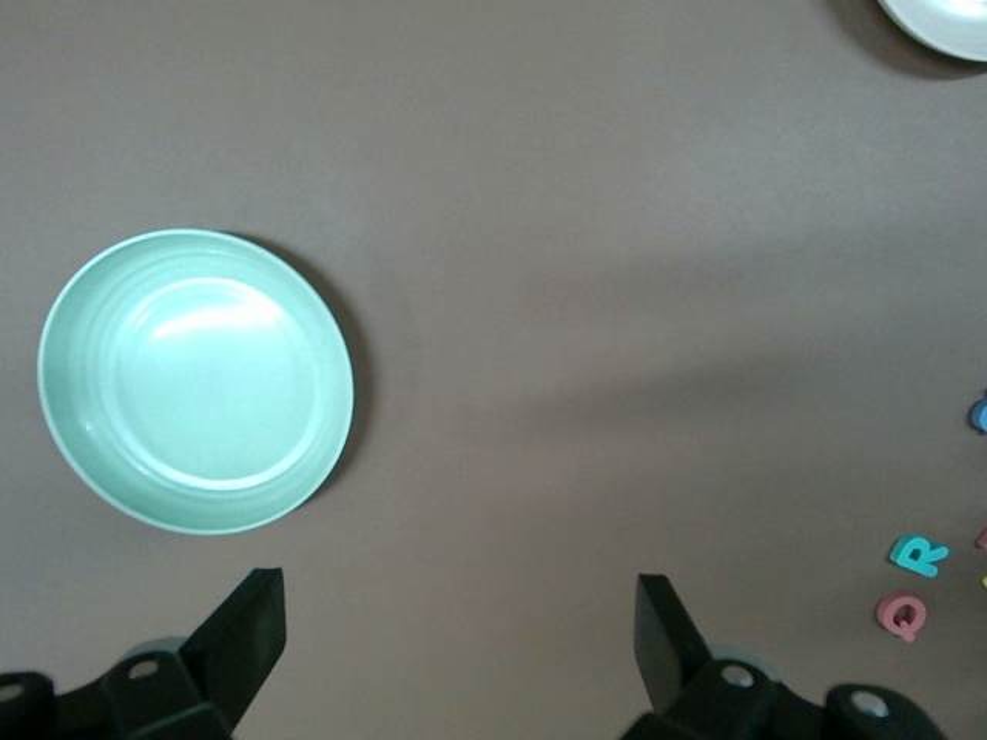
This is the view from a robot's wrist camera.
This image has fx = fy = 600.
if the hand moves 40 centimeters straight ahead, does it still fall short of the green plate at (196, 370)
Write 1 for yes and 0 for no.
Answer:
0
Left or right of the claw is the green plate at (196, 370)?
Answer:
Left
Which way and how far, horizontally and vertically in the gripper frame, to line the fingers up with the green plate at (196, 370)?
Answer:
19.3 centimeters to the left, 4.5 centimeters up
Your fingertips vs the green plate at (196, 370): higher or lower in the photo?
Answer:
Lower
